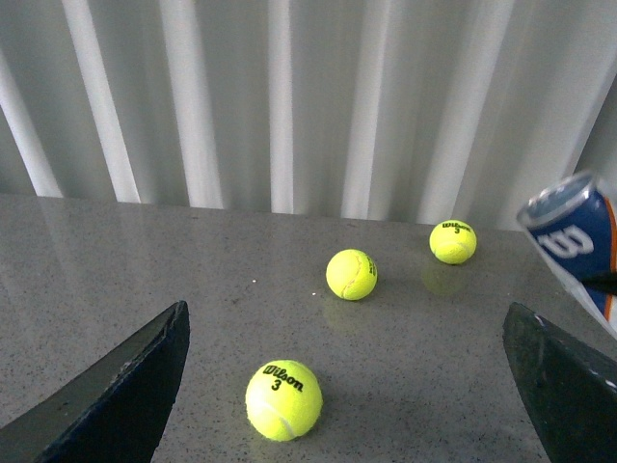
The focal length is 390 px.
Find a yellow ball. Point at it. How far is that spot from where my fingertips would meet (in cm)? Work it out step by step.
Where the fingertips would meet: at (341, 318), depth ≈ 10.2 cm
Yellow ball: at (283, 393), depth ≈ 32.2 cm
Forward = object depth − fingertip depth = 32.2 − 10.2 = 22.0 cm
Right of the fingertips ≈ -2.9 cm
Down from the fingertips ≈ 10.9 cm
Total distance = √(forward² + right² + down²) = √(22.0² + (-2.9)² + 10.9²) = 24.7 cm
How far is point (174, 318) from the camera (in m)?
0.09
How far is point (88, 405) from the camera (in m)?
0.06
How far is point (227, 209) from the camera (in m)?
0.72
